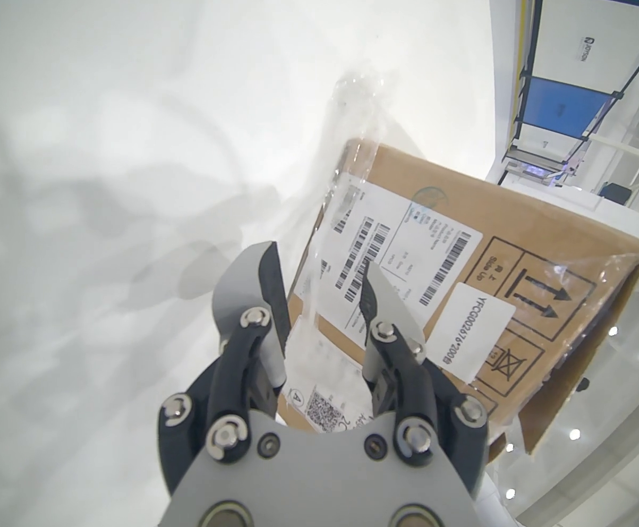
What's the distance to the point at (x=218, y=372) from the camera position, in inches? 2.8 in
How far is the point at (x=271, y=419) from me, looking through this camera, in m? 0.063 m
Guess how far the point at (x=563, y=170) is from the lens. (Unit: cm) 434.6 cm
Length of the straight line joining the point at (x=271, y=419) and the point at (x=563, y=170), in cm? 645.4 cm
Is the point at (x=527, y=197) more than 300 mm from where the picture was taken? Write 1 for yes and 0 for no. 0
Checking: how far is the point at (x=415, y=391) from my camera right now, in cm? 6.8 cm
